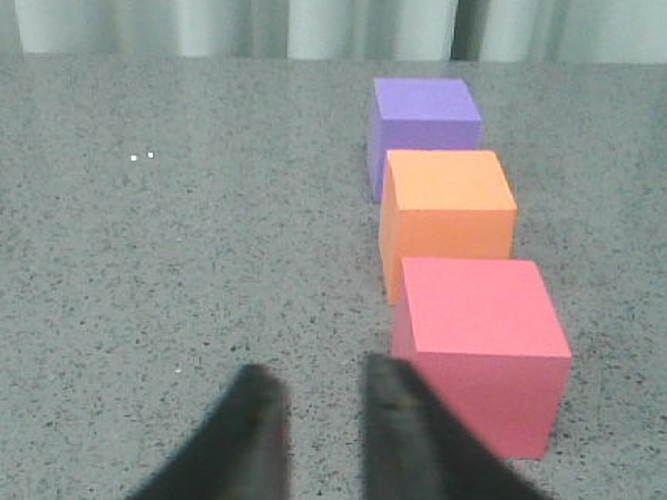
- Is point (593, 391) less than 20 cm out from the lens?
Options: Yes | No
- No
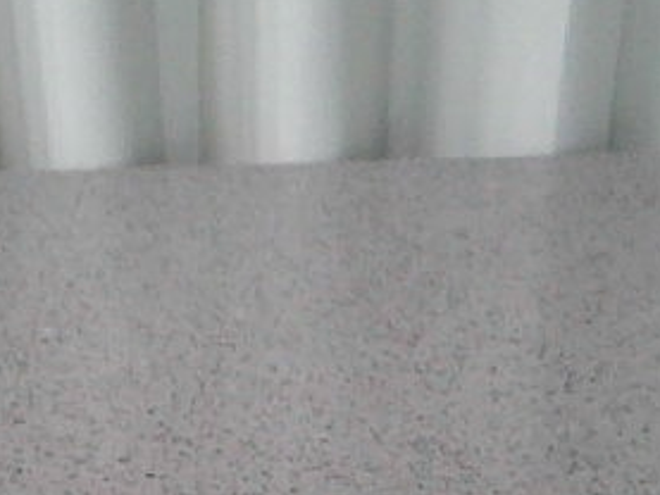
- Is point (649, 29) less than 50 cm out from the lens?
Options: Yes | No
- No
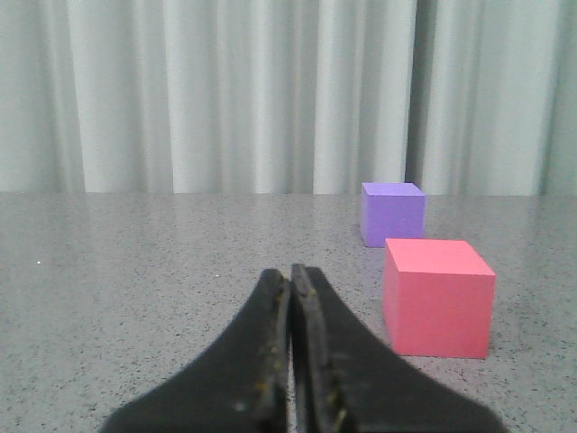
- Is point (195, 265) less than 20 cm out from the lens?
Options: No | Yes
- No
